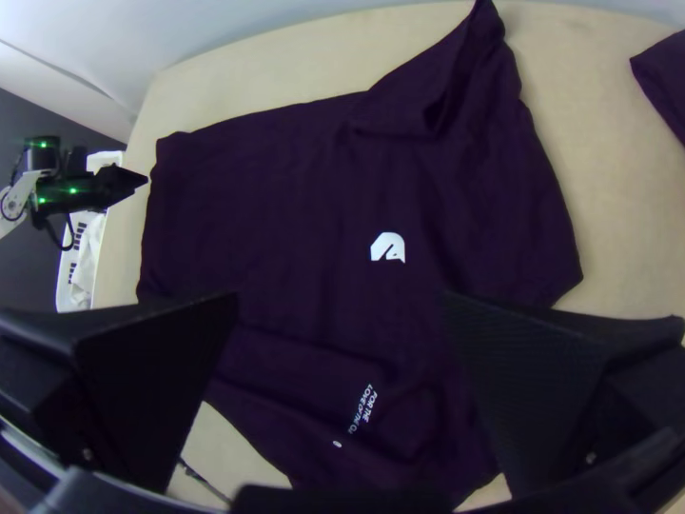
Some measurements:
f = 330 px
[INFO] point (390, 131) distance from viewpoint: 0.32 m
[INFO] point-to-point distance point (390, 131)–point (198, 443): 0.51 m
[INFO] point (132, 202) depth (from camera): 0.58 m
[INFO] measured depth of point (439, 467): 0.25 m
